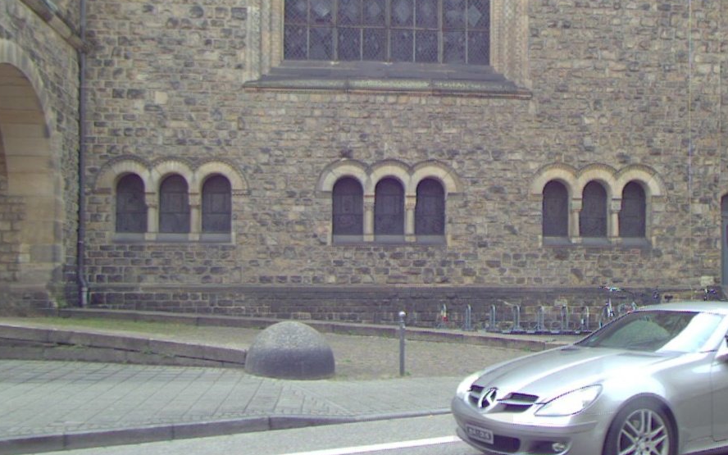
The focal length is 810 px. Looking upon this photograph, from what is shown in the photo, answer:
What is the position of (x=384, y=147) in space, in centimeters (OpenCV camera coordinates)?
(54, -191, 2017)

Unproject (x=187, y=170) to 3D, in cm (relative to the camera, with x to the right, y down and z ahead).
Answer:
(-427, -132, 1997)

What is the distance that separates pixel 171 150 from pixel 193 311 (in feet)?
13.9

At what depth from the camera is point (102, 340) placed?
12487 mm

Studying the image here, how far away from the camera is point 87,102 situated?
65.3 ft

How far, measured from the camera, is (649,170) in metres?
20.5

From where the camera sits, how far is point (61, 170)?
18.8 m

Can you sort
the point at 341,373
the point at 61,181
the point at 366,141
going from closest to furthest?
1. the point at 341,373
2. the point at 61,181
3. the point at 366,141

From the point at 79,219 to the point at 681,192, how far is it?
49.3ft

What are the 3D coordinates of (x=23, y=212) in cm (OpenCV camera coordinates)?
(-741, -29, 1809)

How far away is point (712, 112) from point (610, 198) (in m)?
3.43

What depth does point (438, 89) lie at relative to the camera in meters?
20.3

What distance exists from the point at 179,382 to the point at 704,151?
52.2 feet

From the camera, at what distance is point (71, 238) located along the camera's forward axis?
19620 mm

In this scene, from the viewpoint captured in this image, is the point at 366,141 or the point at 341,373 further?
the point at 366,141

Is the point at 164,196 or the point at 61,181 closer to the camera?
the point at 61,181

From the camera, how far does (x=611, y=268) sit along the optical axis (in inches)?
799

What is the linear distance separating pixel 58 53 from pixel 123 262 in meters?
4.80

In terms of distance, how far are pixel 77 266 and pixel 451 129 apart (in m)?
9.62

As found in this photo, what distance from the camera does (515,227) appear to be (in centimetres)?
2024

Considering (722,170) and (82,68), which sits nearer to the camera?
(82,68)

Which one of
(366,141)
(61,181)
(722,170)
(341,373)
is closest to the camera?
(341,373)

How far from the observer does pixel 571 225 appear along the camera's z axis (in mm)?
20461
